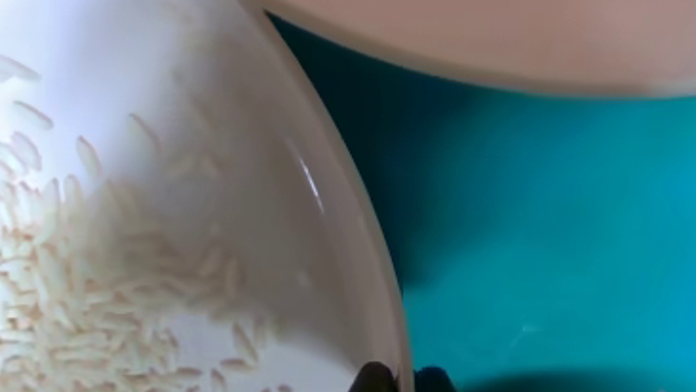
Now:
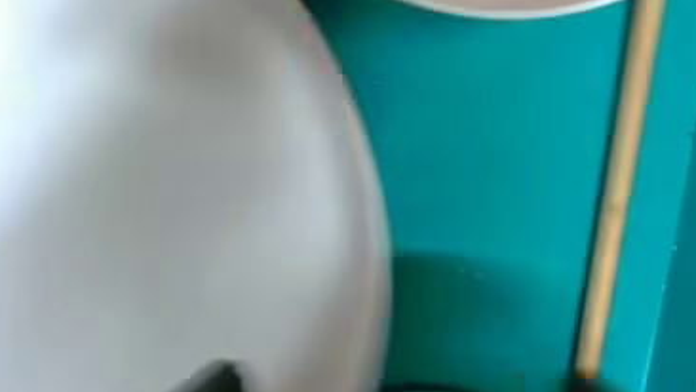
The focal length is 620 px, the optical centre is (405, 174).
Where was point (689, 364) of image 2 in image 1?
out of view
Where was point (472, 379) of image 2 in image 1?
out of view
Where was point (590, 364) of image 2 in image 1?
out of view
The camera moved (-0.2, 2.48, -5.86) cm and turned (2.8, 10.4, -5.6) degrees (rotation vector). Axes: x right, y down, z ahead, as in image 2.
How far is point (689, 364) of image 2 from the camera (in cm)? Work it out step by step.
In image 1: out of view, so can't triangulate
Estimated depth ≈ 19.0 cm
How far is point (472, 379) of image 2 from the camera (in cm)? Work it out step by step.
In image 1: out of view, so can't triangulate
Estimated depth ≈ 19.6 cm
